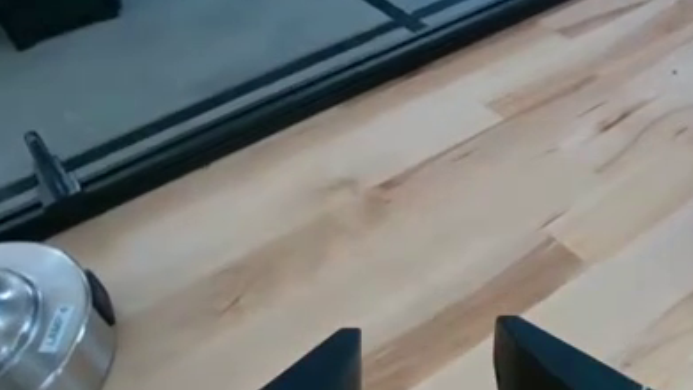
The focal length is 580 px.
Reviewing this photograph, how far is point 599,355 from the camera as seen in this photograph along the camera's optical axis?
0.272 metres

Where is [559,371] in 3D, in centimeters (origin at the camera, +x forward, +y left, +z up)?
(7.6, -3.0, -2.5)

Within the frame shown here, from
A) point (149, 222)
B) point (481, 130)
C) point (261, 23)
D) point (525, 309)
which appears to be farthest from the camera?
point (261, 23)

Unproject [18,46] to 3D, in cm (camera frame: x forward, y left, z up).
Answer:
(245.7, 132.8, 59.5)

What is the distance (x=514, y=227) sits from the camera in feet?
1.117

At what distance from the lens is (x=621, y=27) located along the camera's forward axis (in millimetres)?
491

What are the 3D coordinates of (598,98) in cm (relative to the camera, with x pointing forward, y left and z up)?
(42.3, -18.7, 7.2)

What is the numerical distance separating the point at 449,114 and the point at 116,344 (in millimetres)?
272

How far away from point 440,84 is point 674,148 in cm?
17.6

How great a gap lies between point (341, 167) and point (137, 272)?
5.79 inches

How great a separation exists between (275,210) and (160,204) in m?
0.081

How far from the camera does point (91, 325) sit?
293 mm

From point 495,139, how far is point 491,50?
0.117 m

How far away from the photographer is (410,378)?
0.277 meters

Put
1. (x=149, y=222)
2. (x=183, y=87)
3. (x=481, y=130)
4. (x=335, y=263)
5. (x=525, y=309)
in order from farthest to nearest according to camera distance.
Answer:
(x=183, y=87) → (x=481, y=130) → (x=149, y=222) → (x=335, y=263) → (x=525, y=309)

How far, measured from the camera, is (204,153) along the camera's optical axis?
0.413 metres

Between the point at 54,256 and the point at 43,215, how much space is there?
6.5 cm

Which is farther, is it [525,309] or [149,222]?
[149,222]

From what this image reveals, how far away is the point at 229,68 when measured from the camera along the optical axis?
2.162 m

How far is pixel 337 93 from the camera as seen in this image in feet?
1.480

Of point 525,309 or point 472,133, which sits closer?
point 525,309

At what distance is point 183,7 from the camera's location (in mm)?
2567

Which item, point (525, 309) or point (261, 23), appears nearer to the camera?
point (525, 309)
